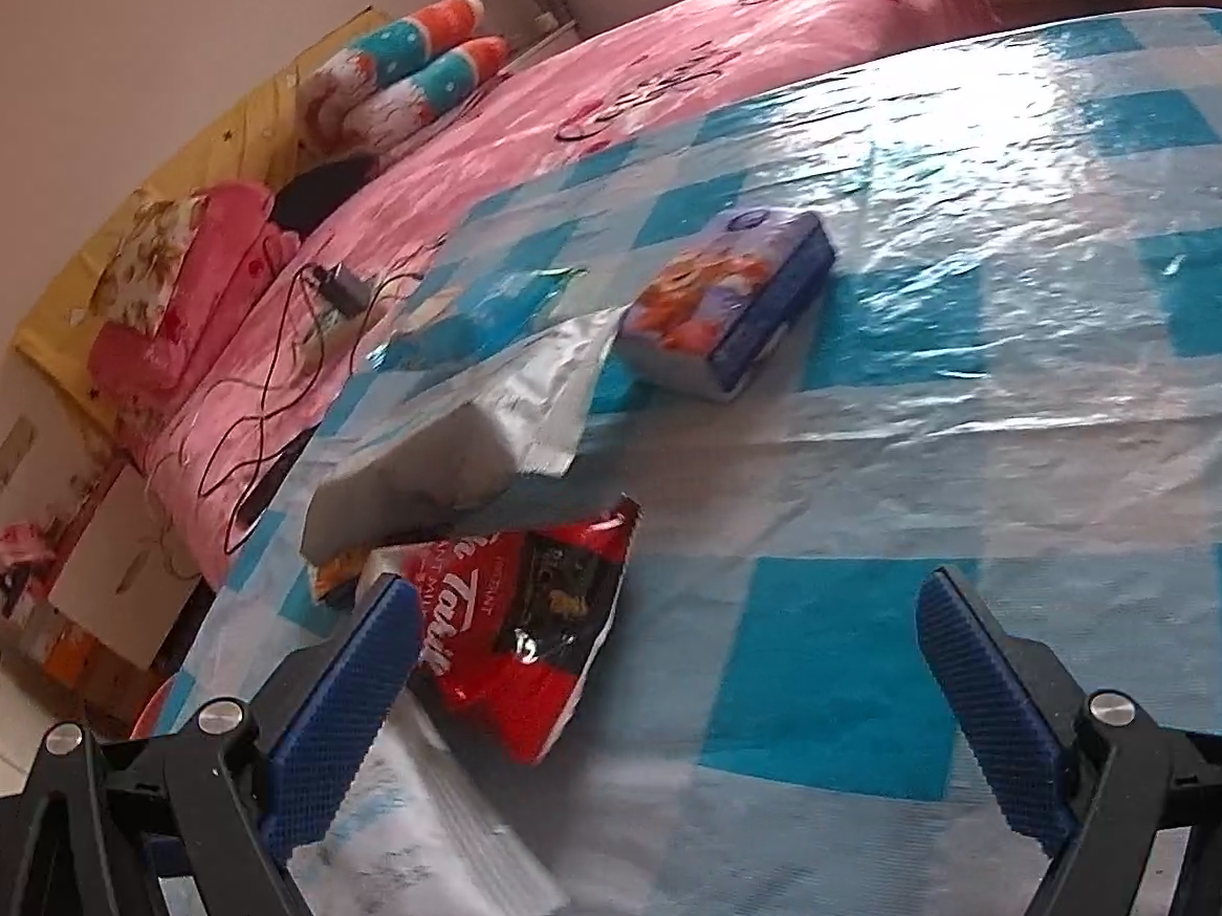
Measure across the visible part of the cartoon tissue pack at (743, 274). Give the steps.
Real size ≈ 7.8 cm
Endpoints: (654, 383), (796, 211)
Apparent size = sqrt((796 - 654)^2 + (383 - 211)^2) = 223 px
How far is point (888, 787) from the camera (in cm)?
10.7
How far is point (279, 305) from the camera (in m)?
1.299
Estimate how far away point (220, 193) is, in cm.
138.8
